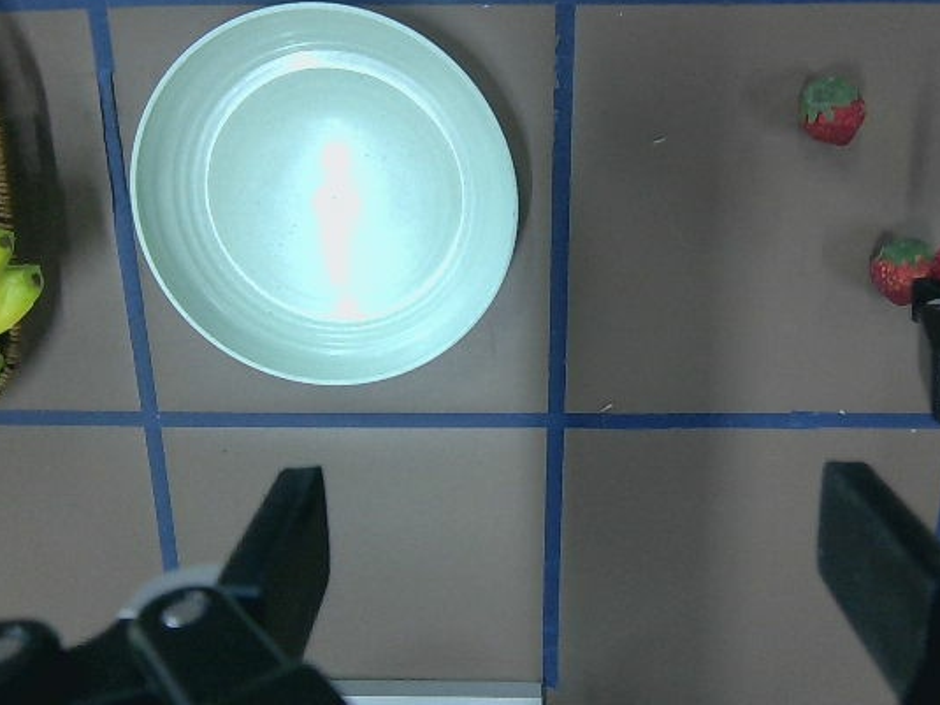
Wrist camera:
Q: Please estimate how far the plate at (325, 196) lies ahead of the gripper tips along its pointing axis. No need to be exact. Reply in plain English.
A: 11 in from the fingertips.
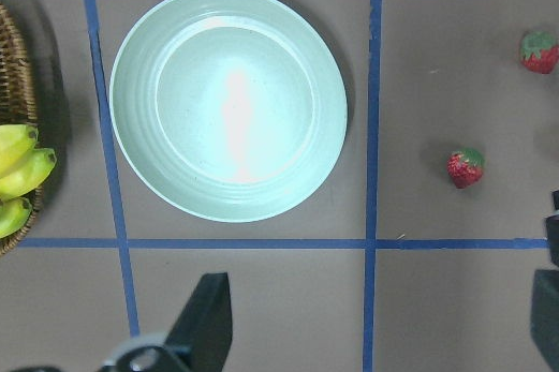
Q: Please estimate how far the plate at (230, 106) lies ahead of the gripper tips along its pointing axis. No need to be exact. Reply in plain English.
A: 11 in from the fingertips.
